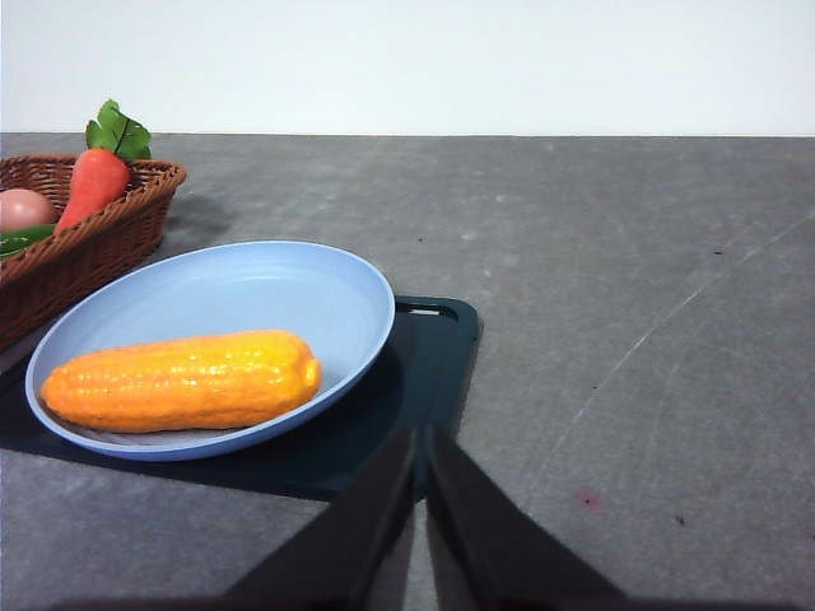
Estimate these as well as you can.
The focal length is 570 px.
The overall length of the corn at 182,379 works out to 136 mm.
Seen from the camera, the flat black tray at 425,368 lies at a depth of 333 mm.
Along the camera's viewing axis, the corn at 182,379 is 271 mm out.
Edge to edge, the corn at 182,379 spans 44 mm.
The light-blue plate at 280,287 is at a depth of 405 mm.
